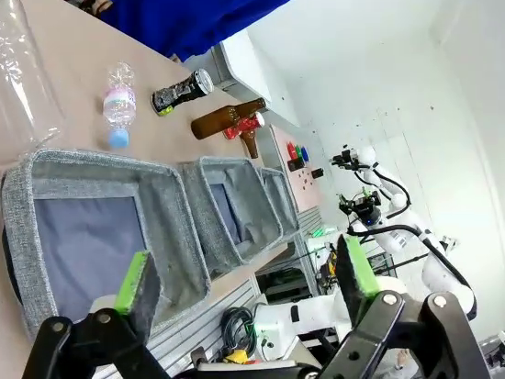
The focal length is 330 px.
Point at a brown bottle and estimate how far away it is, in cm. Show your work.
Location: (224, 117)
Edge pixels: (193, 131), (264, 101)
Size in pixels = √((264 − 193)² + (131 − 101)²) = 77 px
Actual size ≈ 18.9 cm
Depth = focal length × actual size ÷ size in pixels = 330 × 18.9 ÷ 77 = 81.0 cm
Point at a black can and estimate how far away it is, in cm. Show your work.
Location: (197, 85)
Edge pixels: (152, 107), (210, 78)
Size in pixels = √((210 − 152)² + (107 − 78)²) = 65 px
Actual size ≈ 13.5 cm
Depth = focal length × actual size ÷ size in pixels = 330 × 13.5 ÷ 65 = 68.5 cm
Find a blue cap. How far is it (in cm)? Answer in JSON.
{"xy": [119, 135], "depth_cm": 49.3}
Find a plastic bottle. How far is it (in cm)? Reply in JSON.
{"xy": [119, 99], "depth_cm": 51.0}
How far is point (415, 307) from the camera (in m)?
0.089
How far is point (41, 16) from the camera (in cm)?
44.1
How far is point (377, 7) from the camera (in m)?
2.687
